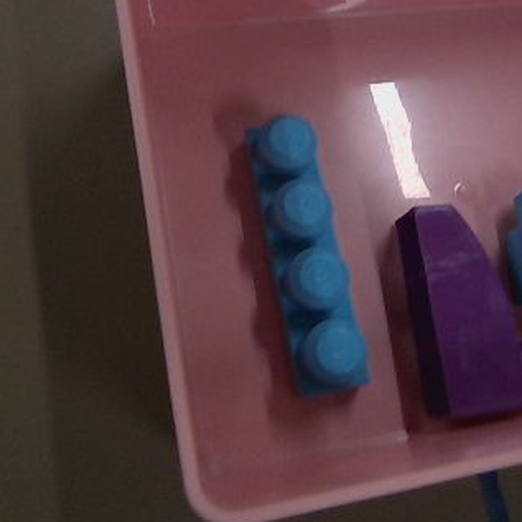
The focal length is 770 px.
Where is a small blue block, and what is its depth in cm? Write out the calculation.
Position in the image: (310, 275)
Endpoints: (276, 119), (337, 391)
Apparent span = √((337 - 276)² + (391 - 119)²) = 279 px
True span ≈ 12.1 cm
Distance = focal length · true span / apparent span = 770 · 12.1 / 279 = 33.4 cm
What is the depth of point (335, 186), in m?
0.381
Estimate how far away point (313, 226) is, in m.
0.332
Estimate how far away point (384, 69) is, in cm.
41.0
